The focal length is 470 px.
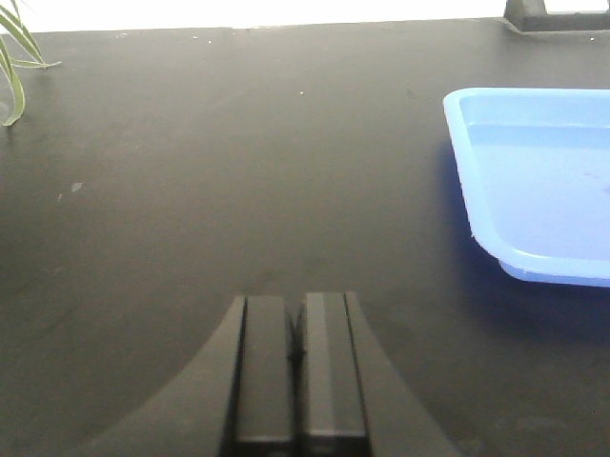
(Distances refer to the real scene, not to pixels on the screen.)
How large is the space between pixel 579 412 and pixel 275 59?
55.3cm

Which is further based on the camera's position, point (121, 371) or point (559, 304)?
point (559, 304)

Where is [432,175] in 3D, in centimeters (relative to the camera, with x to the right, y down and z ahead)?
(11.6, -2.9, 39.8)

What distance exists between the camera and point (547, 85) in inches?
21.05

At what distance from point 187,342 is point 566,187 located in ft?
1.005

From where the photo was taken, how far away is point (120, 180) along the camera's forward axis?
41.9 cm

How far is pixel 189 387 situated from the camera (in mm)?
80

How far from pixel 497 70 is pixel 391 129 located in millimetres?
205

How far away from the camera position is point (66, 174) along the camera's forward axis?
43.0 cm

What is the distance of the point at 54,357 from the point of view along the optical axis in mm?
266

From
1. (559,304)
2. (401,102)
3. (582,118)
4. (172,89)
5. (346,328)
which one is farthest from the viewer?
(172,89)

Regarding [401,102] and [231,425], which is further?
[401,102]

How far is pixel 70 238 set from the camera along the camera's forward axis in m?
0.354

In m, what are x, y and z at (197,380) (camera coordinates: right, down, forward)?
(-0.017, 0.030, 0.082)

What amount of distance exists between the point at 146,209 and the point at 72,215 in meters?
0.058

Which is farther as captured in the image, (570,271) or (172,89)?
(172,89)

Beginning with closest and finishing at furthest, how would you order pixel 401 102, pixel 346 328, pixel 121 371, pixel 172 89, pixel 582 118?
pixel 346 328 → pixel 121 371 → pixel 582 118 → pixel 401 102 → pixel 172 89

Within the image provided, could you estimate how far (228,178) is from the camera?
0.412 meters

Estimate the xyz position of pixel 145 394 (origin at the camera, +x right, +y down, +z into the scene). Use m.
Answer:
(-0.077, 0.096, 0.246)

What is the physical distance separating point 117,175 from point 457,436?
1.115 ft

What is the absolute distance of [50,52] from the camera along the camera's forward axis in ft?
2.348

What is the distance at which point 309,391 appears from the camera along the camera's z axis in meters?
0.082

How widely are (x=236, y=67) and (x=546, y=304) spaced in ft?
1.619
